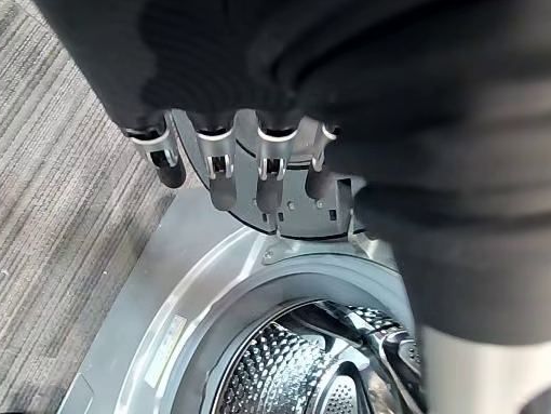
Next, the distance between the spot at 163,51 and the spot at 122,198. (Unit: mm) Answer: 576 mm
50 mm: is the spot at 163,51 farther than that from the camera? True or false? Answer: True
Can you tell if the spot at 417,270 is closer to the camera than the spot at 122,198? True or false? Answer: True
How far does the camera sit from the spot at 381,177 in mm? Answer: 67 mm
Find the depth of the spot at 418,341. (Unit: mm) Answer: 79 mm
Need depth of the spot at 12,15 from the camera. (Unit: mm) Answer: 498 mm
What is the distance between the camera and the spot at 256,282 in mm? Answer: 388 mm
